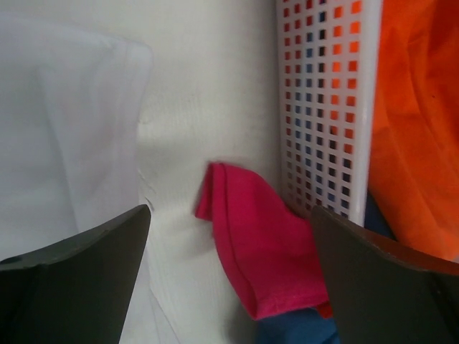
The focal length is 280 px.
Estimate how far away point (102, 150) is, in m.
0.188
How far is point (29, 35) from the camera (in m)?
0.154
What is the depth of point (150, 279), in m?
0.232
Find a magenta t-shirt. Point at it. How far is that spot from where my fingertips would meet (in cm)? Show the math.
Where the fingertips would meet: at (227, 209), depth: about 14.9 cm
Magenta t-shirt: at (258, 244), depth: about 23.4 cm
Forward = object depth - fingertip depth = 23.4 - 14.9 = 8.5 cm
Right of the fingertips: about 2.5 cm
Down from the fingertips: about 3.9 cm
Straight-line distance = sqrt(forward^2 + right^2 + down^2) = sqrt(8.5^2 + 2.5^2 + 3.9^2) = 9.7 cm
